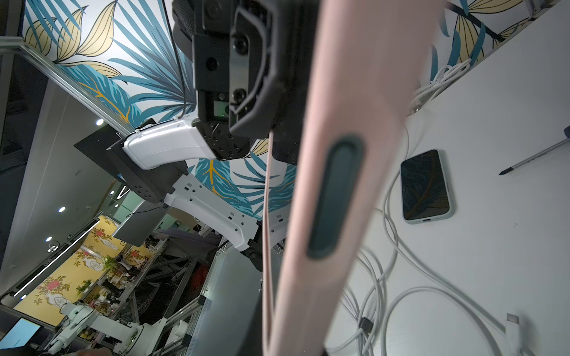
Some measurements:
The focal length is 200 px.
### Estimate the camera's range to the spot at pixel column 170, row 202. Report lengths in cm.
Looks like 39.3 centimeters.

### how much behind the spot at pixel column 495, row 220 is the spot at pixel column 207, row 289
Report lengths in cm.
The spot at pixel column 207, row 289 sits 56.8 centimeters further back.

### Is the spot at pixel column 468, row 206 farther from the camera than the spot at pixel column 504, row 292, or is it the other way around?
The spot at pixel column 468, row 206 is further.

### Calculate the distance from the spot at pixel column 501, row 84 to the spot at pixel column 504, row 292. Report lengths in cm.
37.4 centimeters

### Would you say the spot at pixel column 501, row 84 or the spot at pixel column 139, row 150 is farther from the camera?
The spot at pixel column 501, row 84, I'd say.

